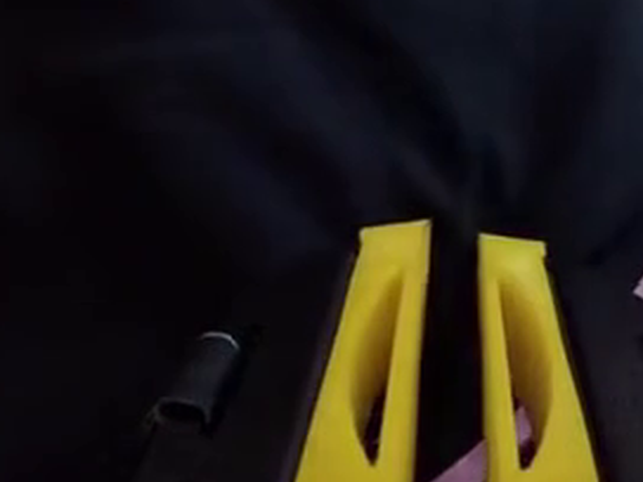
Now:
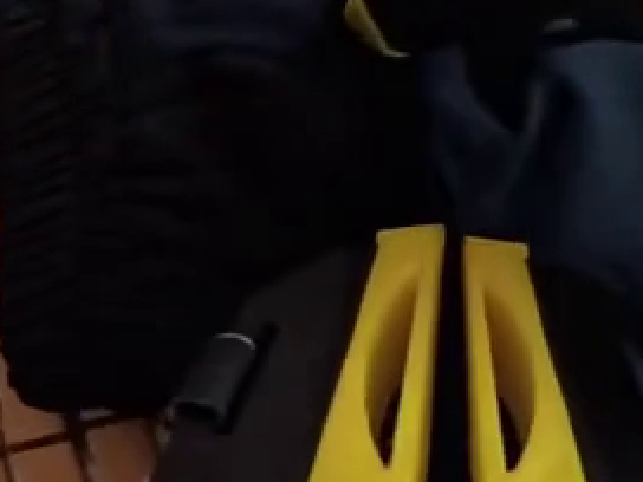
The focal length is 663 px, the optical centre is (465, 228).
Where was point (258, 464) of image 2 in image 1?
on the gripper
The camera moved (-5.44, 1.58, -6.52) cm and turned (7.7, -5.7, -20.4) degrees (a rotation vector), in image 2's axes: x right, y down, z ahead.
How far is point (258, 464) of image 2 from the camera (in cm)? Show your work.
In image 1: it moves with the camera, so can't triangulate
Estimated depth ≈ 7.6 cm
